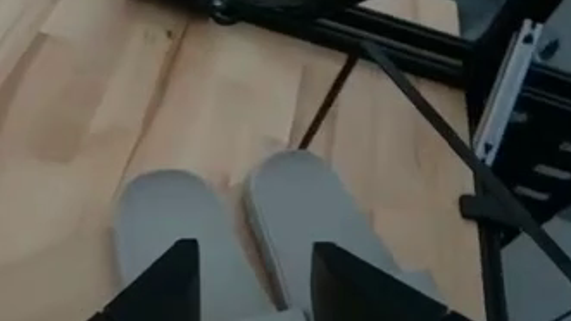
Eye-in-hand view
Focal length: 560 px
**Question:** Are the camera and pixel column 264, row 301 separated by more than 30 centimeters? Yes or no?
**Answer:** yes

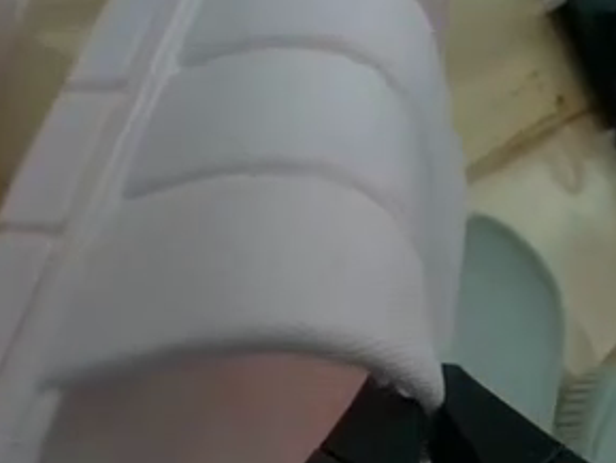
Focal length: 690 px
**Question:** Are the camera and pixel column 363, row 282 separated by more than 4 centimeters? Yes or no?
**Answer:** yes

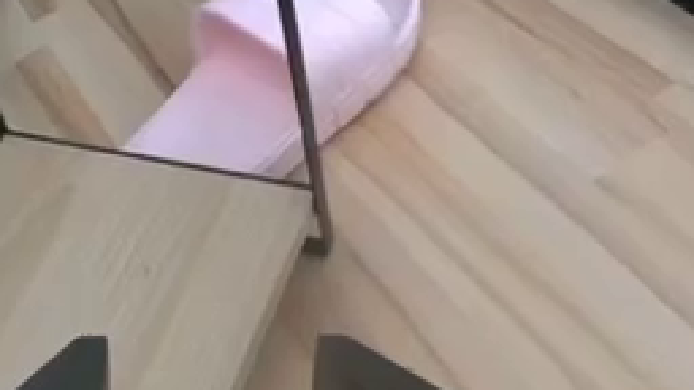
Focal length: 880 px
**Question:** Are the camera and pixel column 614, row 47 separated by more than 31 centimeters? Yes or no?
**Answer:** yes

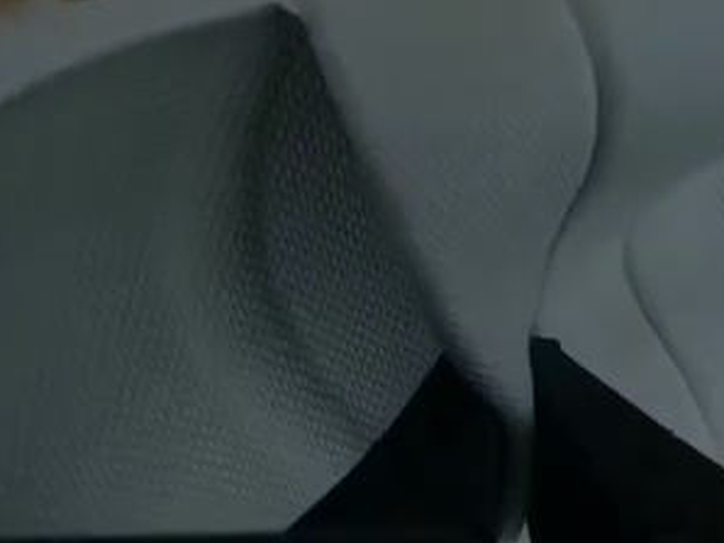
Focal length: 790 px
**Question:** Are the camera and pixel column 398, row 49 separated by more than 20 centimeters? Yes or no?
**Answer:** no

